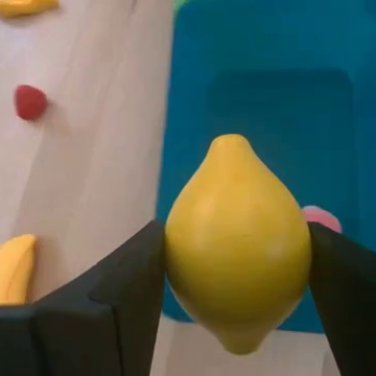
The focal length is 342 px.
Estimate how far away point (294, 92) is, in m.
0.252
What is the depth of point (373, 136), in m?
0.215
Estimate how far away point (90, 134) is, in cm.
27.3
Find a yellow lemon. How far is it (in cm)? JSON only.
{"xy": [238, 246], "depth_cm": 8.7}
